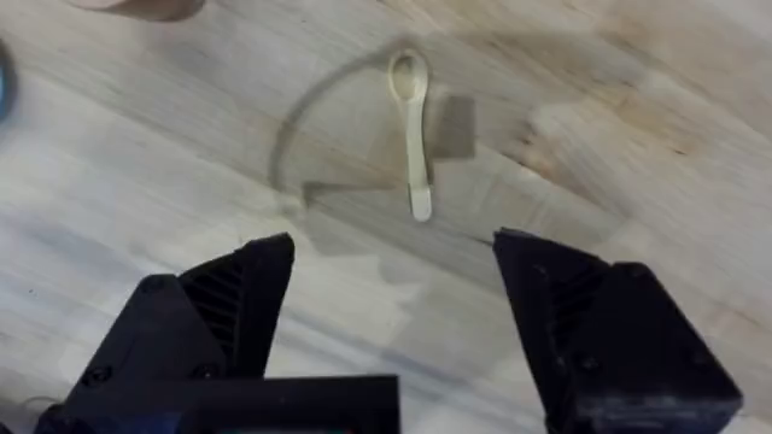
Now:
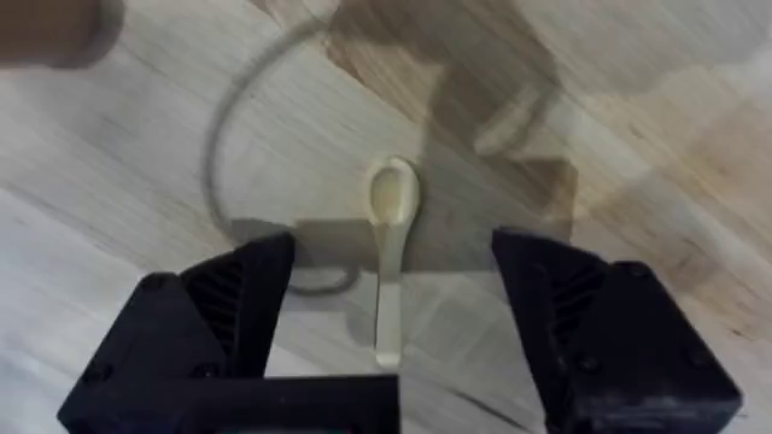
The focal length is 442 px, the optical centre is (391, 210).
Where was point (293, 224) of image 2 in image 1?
[340, 115]
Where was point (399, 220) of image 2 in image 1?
[416, 97]
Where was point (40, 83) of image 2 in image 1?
[156, 34]
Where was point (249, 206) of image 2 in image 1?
[307, 105]
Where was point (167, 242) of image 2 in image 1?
[250, 144]
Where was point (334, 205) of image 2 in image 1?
[368, 94]
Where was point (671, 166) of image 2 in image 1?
[598, 27]
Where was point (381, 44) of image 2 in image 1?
out of view
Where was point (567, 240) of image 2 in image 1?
[537, 96]
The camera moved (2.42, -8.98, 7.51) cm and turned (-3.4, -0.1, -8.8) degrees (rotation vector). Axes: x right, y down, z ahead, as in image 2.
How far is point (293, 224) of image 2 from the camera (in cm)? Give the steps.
In image 1: (340, 115)
Lens distortion: small
Corrected for the turn = (340, 115) rotated by (3.4, 0.1, 8.8) degrees = (357, 81)
Disparity in y = 81 - 224 = -143 px
Pixels from centre = 81 - 210 = -129 px
Depth = (focal length * move down - pixels from centre * move ahead) / disparity = (442 * (-8.98) - (-129) * 7.51) / (-143) = (-3969.16 - (-968.79)) / (-143) = -3000.37 / (-143) = 21.0 cm
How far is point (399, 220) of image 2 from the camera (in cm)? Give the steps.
In image 1: (416, 97)
Lens distortion: small
Corrected for the turn = (416, 97) rotated by (3.4, 0.1, 8.8) degrees = (437, 74)
Disparity in y = 74 - 220 = -146 px
Pixels from centre = 74 - 210 = -136 px
Depth = (focal length * move down - pixels from centre * move ahead) / disparity = (442 * (-8.98) - (-136) * 7.51) / (-146) = (-3969.16 - (-1021.36)) / (-146) = -2947.8 / (-146) = 20.2 cm
